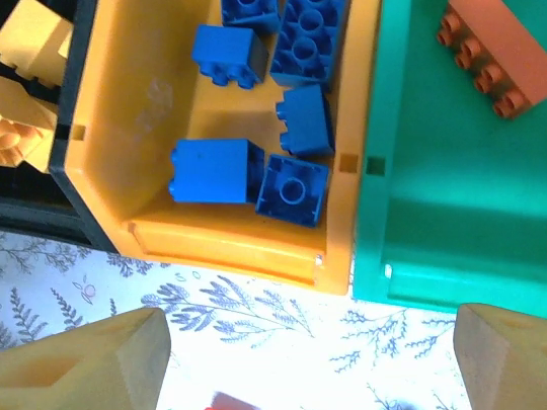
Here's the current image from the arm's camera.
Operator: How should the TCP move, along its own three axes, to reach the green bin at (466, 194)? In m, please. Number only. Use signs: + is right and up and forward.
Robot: (0.083, -0.025, 0.111)
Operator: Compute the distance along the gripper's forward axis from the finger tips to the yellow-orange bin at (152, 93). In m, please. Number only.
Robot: 0.127
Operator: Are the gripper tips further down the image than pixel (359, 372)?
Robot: no
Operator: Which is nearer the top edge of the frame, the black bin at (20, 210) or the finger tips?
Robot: the black bin at (20, 210)
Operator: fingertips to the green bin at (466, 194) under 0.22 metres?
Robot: yes
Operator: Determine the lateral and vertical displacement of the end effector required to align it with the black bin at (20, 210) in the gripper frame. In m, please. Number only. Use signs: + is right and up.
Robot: (-0.155, -0.036)
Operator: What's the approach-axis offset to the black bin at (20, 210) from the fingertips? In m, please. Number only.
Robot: 0.115
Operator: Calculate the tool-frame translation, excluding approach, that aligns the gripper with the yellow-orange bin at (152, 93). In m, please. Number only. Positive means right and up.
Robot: (-0.077, 0.025)
